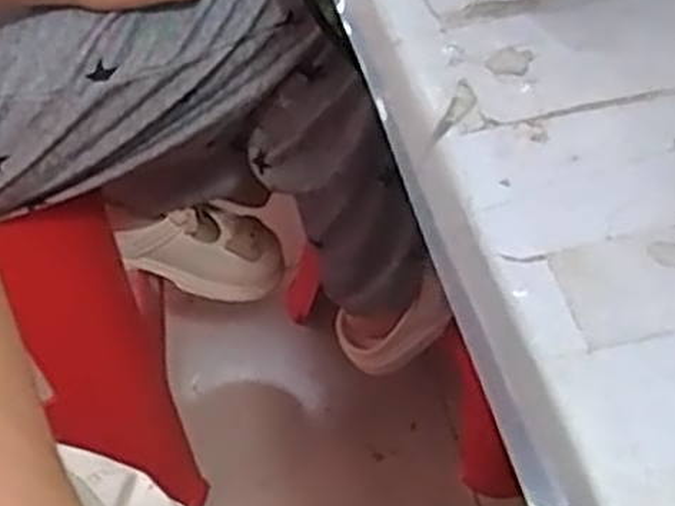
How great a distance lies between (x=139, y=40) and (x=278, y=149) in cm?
15.5

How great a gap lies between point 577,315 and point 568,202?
0.048 meters

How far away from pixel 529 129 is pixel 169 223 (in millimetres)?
609

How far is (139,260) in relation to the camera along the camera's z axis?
0.919 meters

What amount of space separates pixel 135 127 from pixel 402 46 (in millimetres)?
297

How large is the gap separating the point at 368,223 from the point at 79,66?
0.286m

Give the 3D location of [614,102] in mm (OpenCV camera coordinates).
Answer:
(105, -58, 349)

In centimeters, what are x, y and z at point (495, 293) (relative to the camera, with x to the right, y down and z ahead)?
(5.1, 1.3, 30.2)

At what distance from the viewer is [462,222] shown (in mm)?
321

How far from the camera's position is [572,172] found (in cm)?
33.0

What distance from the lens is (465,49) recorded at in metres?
0.370

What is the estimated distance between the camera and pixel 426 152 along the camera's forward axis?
0.345 m

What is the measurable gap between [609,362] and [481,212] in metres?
0.069

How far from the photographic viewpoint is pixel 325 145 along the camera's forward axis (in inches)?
27.06

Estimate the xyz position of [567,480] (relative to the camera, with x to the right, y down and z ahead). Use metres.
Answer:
(0.066, 0.065, 0.271)

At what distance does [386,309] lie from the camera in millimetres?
874

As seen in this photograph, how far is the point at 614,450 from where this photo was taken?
264 mm

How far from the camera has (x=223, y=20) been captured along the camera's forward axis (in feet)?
1.956
